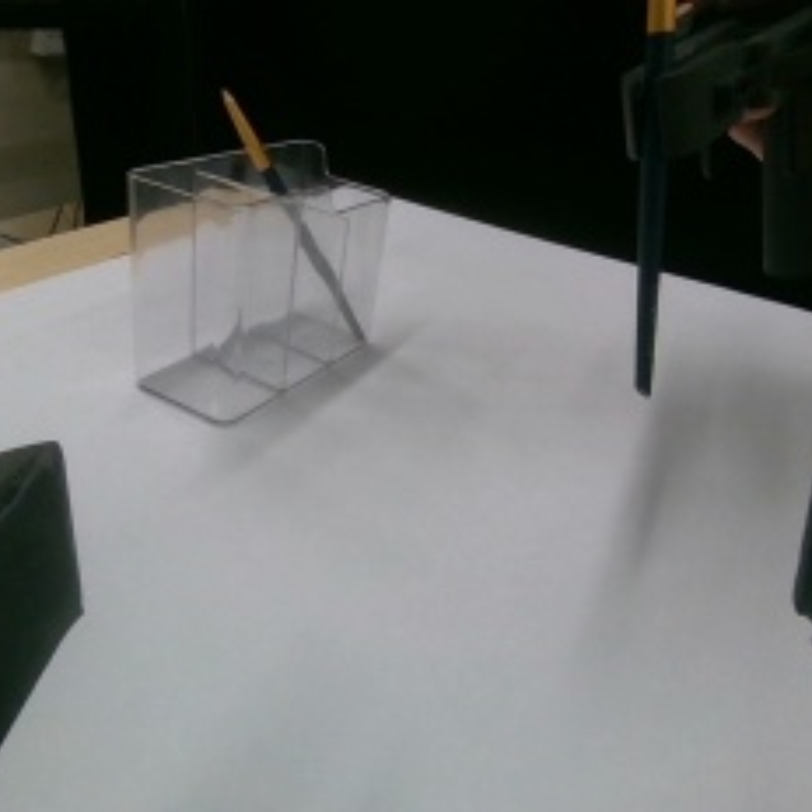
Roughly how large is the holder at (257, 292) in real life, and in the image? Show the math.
Real span ~ 12.3 cm
Edge pixels: (260, 159), (260, 407)
Span in pixels = 407 - 159 = 248 px
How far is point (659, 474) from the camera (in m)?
0.35
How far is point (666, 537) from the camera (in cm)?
31.2
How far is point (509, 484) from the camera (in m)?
0.33
